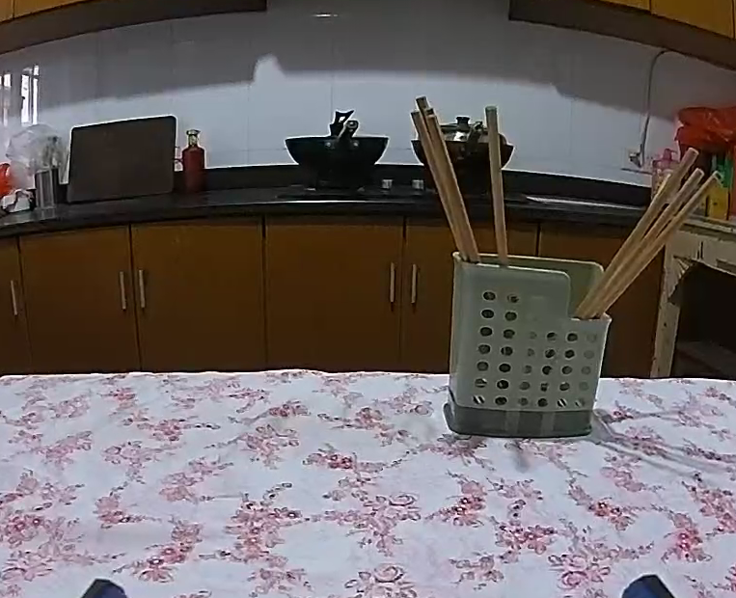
Tell me the distance from the camera to point column 409, row 8.
a. 1.11m
b. 2.02m
Answer: b
What's the camera's distance to point column 71, row 521?
a. 0.92m
b. 0.56m
c. 0.20m
d. 0.33m
Answer: d
i need the depth for point column 208, row 228
a. 2.37m
b. 1.59m
c. 3.53m
d. 1.07m
Answer: b
i need the depth for point column 677, row 475
a. 0.22m
b. 0.41m
Answer: b
which is deeper point column 484, row 378 or point column 384, row 50
a. point column 484, row 378
b. point column 384, row 50
Answer: b
For this image, determine the depth of point column 627, row 198.
a. 2.17m
b. 3.80m
Answer: a
Compute the norm of the vector from point column 484, row 378 to point column 627, row 198.
a. 1.98m
b. 1.20m
c. 3.28m
Answer: a
